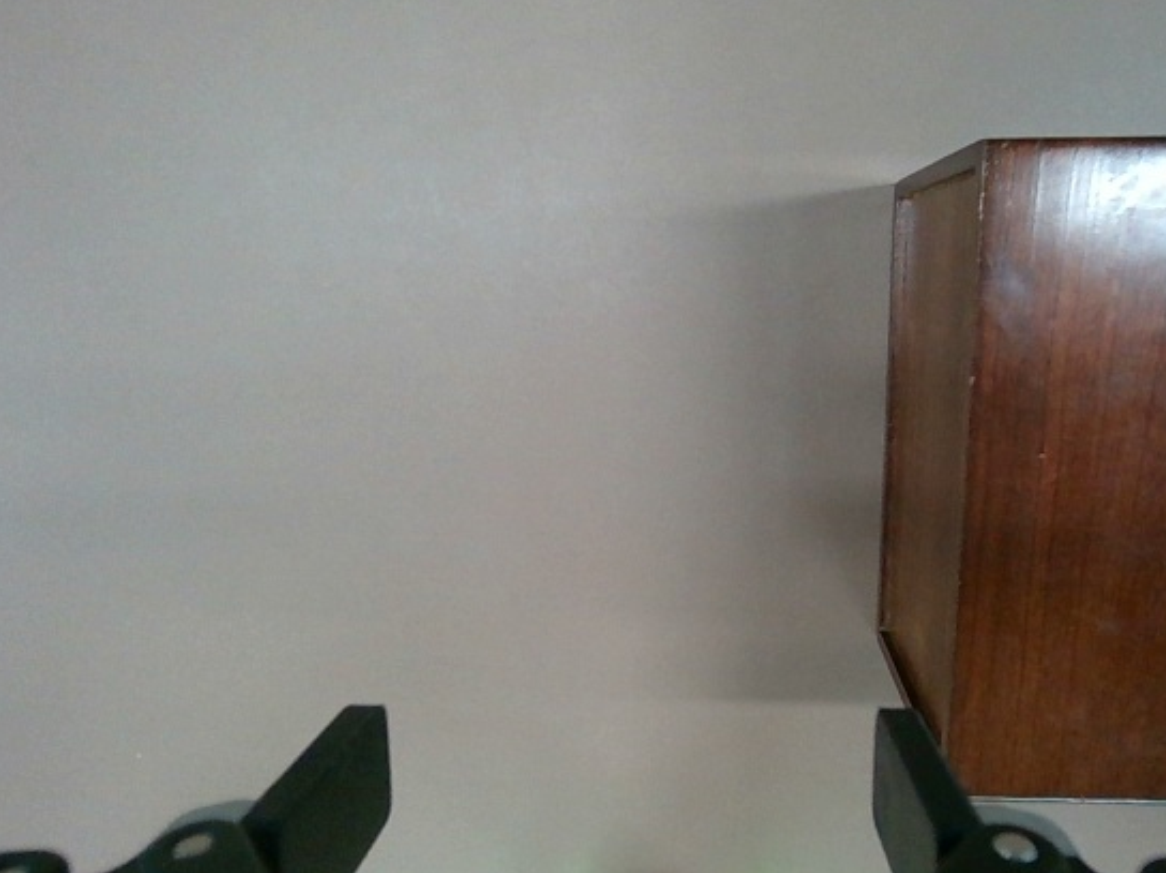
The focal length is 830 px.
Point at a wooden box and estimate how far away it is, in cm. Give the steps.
Pixel: (1120, 557)
Endpoints: (1120, 140), (1120, 797)
Size in pixels = 797 - 140 = 657 px
Actual size ≈ 33.9 cm
Depth = focal length * actual size / size in pixels = 830 * 33.9 / 657 = 42.8 cm
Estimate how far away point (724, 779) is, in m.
0.686
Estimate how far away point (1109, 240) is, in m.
0.387
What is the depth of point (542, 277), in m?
0.614
